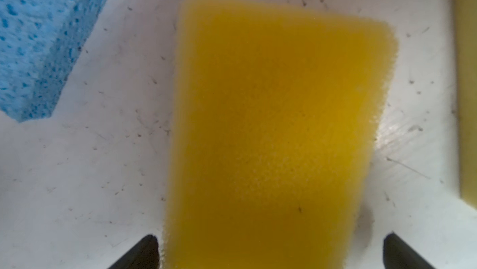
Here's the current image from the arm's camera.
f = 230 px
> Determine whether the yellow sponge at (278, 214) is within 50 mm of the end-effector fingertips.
yes
